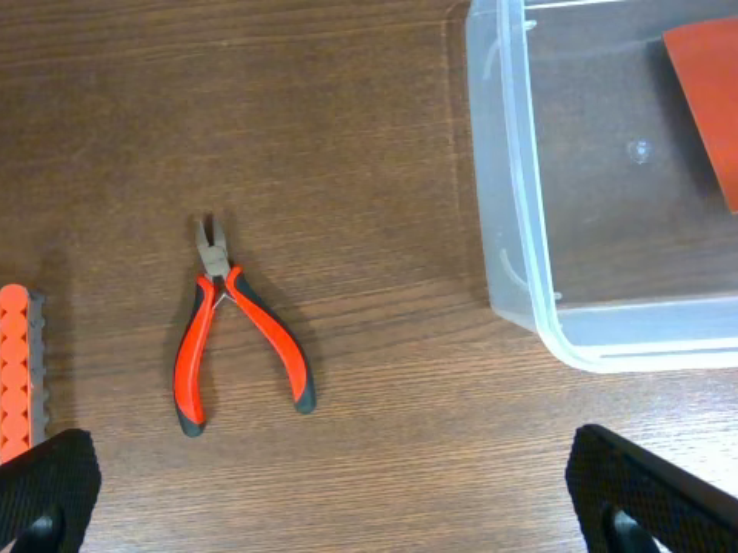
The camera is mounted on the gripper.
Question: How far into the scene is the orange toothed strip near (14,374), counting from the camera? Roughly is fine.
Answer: That's 0.23 m.

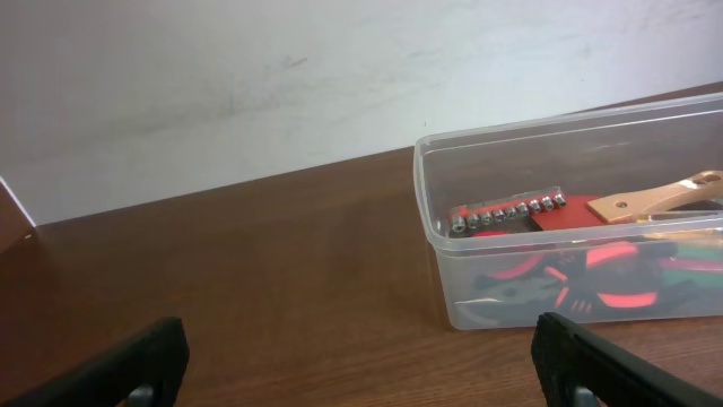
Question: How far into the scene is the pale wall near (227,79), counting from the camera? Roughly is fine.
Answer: That's 0.54 m.

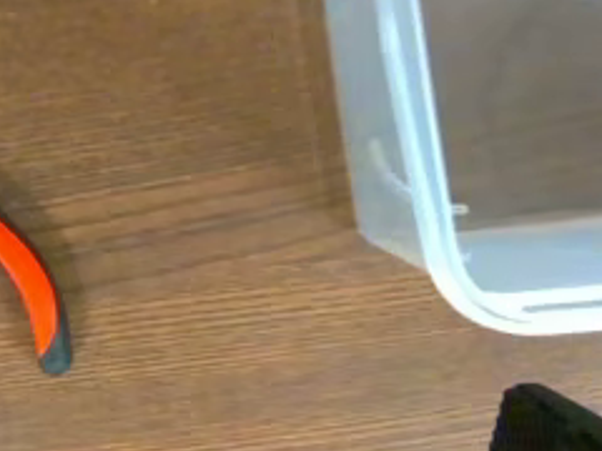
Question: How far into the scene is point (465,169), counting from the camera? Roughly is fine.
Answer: That's 0.29 m.

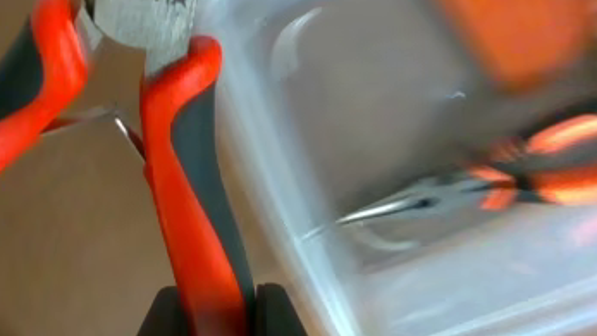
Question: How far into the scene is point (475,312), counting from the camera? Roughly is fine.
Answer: That's 0.34 m.

